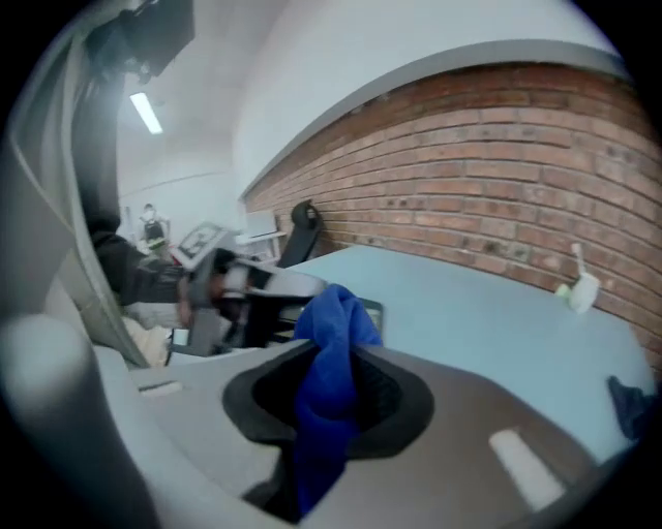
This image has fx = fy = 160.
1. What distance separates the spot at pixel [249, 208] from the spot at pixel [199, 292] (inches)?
Around 124.5 in
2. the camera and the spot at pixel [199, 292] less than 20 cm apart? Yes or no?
Yes
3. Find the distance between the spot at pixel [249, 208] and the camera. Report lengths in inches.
Around 106.7 in
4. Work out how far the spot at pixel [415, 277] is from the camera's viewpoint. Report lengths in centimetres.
Around 44.4 cm
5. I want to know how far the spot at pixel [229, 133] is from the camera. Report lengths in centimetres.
Around 237.5 cm
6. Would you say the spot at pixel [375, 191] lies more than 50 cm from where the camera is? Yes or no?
Yes
